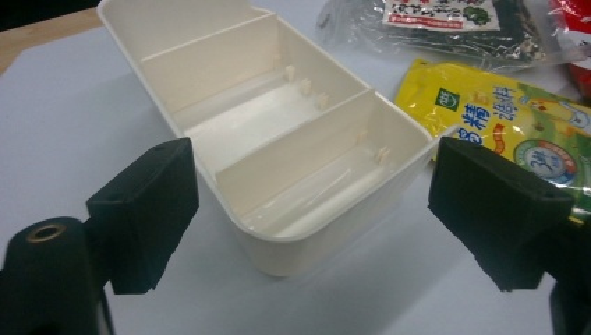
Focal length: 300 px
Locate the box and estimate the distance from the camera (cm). (279,140), 18.5 centimeters
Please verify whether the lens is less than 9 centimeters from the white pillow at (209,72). no white pillow visible
